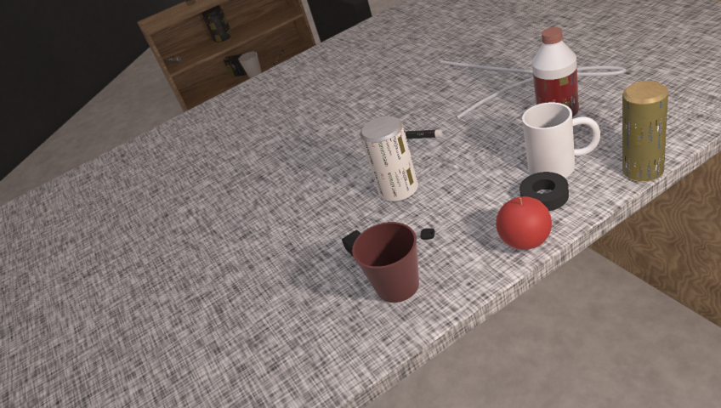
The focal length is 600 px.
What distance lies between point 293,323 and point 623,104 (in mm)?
520

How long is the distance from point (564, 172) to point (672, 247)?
3.092 ft

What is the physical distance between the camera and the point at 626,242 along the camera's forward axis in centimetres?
178.9

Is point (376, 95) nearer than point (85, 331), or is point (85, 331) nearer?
point (85, 331)

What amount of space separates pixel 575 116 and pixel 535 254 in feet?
0.997

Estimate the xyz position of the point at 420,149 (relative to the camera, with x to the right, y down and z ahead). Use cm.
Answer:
(10.4, -9.5, 104.2)

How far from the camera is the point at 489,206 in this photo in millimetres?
882

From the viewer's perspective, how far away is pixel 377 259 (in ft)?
2.660

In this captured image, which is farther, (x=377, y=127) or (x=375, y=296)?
(x=377, y=127)

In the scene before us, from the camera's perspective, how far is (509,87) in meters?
1.108

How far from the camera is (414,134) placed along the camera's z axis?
1061 mm

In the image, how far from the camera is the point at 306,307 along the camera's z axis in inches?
32.41

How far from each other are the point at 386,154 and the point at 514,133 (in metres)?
0.251

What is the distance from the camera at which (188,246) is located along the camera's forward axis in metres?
1.005

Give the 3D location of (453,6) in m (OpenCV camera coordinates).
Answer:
(0.228, -0.484, 1.475)

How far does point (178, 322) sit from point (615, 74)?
832 mm

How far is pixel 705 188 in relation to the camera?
142.6 centimetres

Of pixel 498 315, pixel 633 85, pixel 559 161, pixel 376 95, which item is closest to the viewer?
pixel 633 85

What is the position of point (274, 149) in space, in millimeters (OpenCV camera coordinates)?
(-168, -107, 1175)

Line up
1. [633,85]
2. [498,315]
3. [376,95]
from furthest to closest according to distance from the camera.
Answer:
1. [498,315]
2. [376,95]
3. [633,85]

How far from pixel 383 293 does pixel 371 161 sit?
8.82 inches

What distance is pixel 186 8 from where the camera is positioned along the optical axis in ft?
7.364
